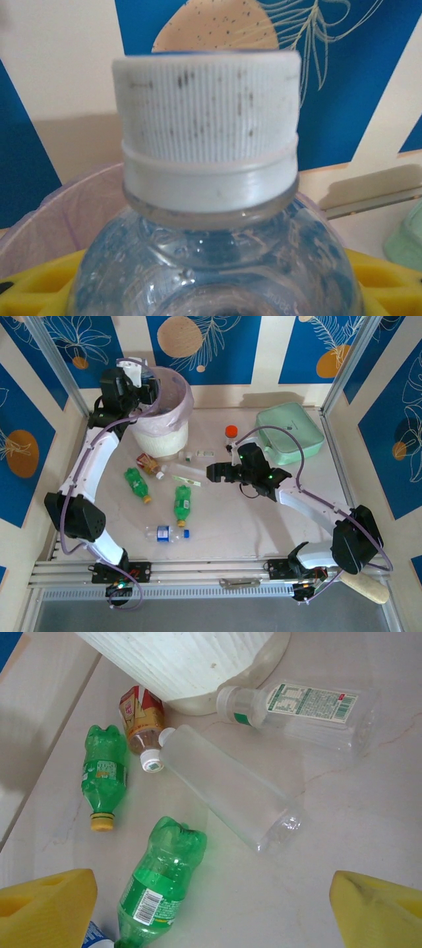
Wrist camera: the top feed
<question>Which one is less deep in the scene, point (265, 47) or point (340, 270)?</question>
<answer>point (340, 270)</answer>
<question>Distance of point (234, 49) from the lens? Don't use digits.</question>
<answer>thirty-three centimetres</answer>
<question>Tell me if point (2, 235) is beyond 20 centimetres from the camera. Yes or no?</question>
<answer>yes</answer>
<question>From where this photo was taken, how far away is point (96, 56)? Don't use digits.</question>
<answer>twenty-nine centimetres</answer>
